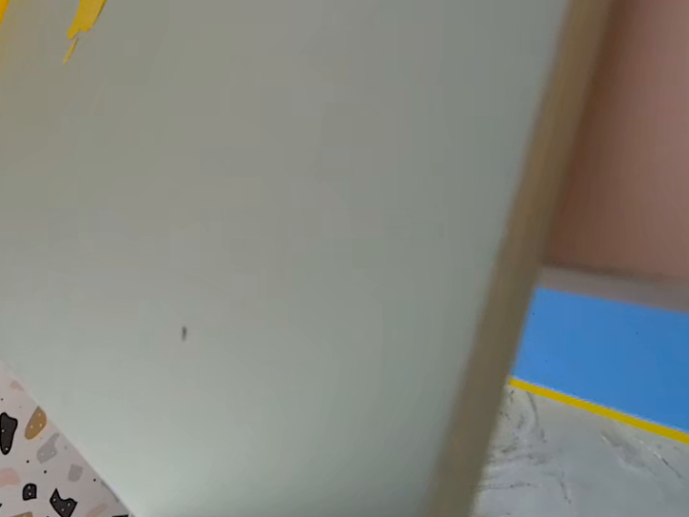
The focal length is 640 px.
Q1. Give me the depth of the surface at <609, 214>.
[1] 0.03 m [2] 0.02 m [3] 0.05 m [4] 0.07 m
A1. 4

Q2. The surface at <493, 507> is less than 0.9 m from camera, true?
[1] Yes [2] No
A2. 1

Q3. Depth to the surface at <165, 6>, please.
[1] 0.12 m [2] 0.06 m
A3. 1

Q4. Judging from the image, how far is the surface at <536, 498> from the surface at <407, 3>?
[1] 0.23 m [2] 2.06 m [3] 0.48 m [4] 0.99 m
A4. 3

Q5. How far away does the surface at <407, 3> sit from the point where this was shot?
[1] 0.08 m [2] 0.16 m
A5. 1

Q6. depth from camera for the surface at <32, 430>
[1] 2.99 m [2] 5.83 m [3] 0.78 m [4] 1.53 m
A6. 3

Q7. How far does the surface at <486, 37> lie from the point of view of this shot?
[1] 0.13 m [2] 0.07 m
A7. 2

